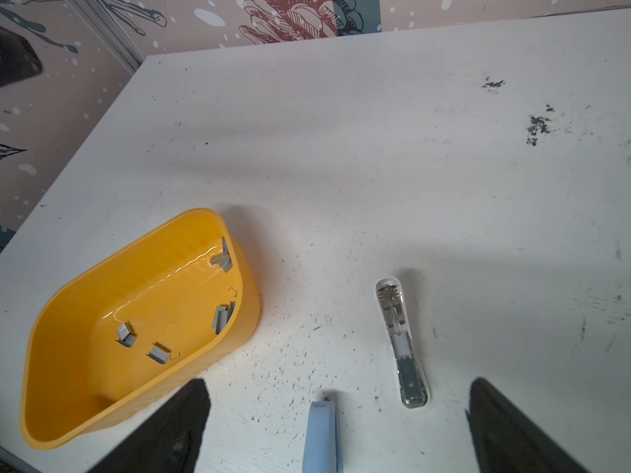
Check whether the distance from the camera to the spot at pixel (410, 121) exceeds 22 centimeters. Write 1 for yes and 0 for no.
1
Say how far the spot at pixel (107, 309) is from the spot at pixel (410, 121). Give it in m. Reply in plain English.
The vector from the spot at pixel (107, 309) to the spot at pixel (410, 121) has a length of 0.473 meters.
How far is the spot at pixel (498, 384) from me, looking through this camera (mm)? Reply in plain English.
From where the picture was taken, the spot at pixel (498, 384) is about 236 millimeters away.
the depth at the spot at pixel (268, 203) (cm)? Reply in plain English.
The depth of the spot at pixel (268, 203) is 40.2 centimeters.
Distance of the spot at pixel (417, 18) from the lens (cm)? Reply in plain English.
The range from the camera to the spot at pixel (417, 18) is 48.6 centimeters.
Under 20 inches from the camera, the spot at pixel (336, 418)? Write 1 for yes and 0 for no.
1
